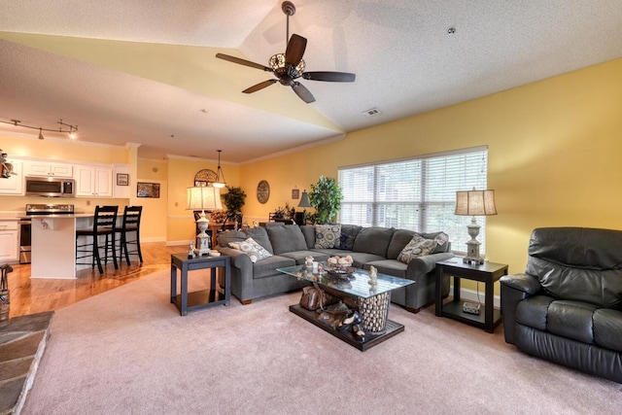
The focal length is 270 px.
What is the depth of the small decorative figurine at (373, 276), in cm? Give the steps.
Endpoints: (373, 265), (373, 285)
Actual size: about 20.3 cm
Size in pixels = 285 - 265 = 20 px
Depth = focal length * actual size / size in pixels = 270 * 20.3 / 20 = 274.1 cm
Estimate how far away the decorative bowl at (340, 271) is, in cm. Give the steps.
Endpoints: (325, 269), (355, 270)
Actual size: about 31.8 cm
Size in pixels = sqrt((355 - 325)^2 + (270 - 269)^2) = 30 px
Depth = focal length * actual size / size in pixels = 270 * 31.8 / 30 = 286.2 cm
